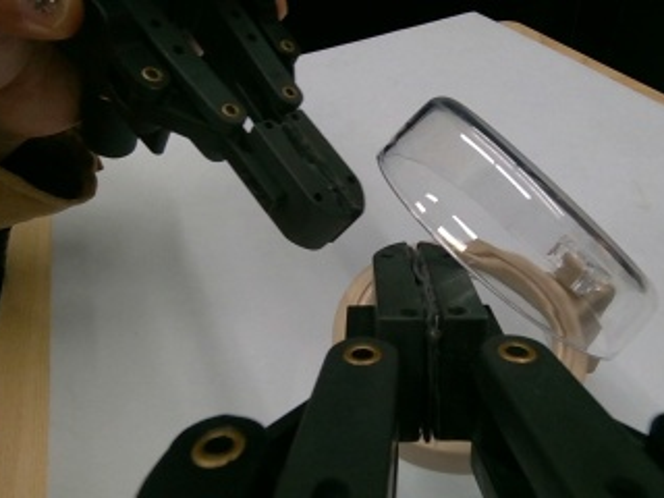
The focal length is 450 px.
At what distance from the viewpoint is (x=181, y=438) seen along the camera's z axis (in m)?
0.06

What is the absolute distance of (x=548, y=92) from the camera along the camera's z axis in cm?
40.7

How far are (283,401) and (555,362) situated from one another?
187 mm

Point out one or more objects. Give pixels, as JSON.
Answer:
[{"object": "clear lid", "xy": [517, 223]}]

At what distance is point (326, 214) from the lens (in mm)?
141

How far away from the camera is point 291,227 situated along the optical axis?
0.15 m

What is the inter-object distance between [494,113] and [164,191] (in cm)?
28.6

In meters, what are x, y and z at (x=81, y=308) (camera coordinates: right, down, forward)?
(-0.152, 0.036, 0.291)

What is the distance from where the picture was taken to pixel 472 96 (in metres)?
0.41

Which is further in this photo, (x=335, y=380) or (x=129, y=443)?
(x=129, y=443)

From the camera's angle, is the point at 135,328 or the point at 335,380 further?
the point at 135,328

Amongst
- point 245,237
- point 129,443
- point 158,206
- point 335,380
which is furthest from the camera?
point 158,206

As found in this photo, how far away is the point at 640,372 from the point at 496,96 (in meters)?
0.28

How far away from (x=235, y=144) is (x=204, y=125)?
11 mm

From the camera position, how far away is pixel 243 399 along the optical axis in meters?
0.24

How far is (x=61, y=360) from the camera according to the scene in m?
0.27

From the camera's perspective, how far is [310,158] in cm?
15.1

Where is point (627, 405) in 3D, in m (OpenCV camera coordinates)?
(0.143, 0.076, 0.204)
